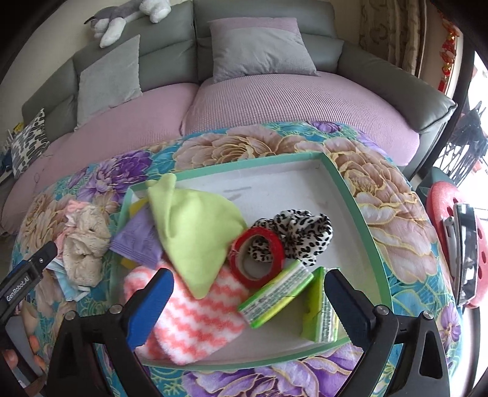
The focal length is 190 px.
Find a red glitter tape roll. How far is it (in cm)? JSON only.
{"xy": [239, 247], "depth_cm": 18.1}
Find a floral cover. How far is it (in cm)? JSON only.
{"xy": [404, 234], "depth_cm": 18.0}
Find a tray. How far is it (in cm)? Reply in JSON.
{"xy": [265, 186], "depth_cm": 25.2}
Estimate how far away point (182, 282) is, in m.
0.159
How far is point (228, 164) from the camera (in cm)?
24.2
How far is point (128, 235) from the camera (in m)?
0.163
